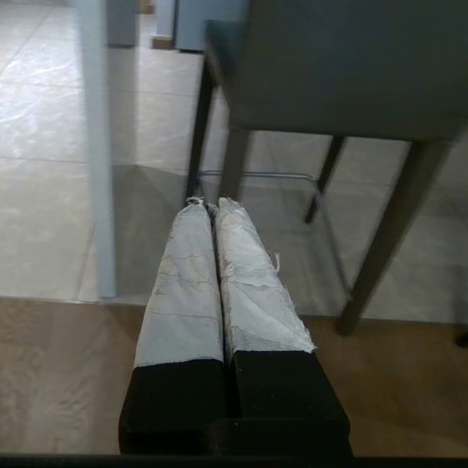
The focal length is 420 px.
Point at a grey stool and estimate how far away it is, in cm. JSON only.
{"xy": [343, 69], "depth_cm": 60.2}
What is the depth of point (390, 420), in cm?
90.6
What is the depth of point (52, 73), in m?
2.047
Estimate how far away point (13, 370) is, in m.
0.926
